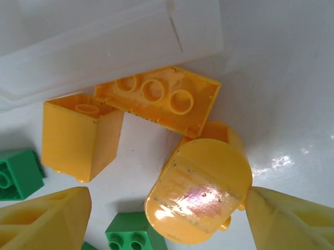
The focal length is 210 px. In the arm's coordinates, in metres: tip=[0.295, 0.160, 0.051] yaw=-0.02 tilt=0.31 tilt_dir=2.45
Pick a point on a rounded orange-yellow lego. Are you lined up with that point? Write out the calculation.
Rounded orange-yellow lego: pixel (201, 188)
Where the gripper would land: (171, 191)
Gap right in the picture ≈ 0.015 m
Gap up in the picture ≈ 0.004 m
Picture right, in the arm's axes = (cos(yaw), sin(yaw)) = (cos(-0.02), sin(-0.02)) = (1.000, -0.020)
Picture up, in the arm's axes = (-sin(yaw), cos(yaw)) = (0.020, 1.000)
Move = gap right × picture right + gap up × picture up = 0.015 × (1.000, -0.020) + 0.004 × (0.020, 1.000) = (0.015, 0.004) m
Target = tip + move = (0.295, 0.160) + (0.015, 0.004) = (0.310, 0.164) m
Distance to move = √(0.015² + 0.004²) = 0.016 m
Lined up (within 0.02 m)? 0.016 < 0.02, so yes
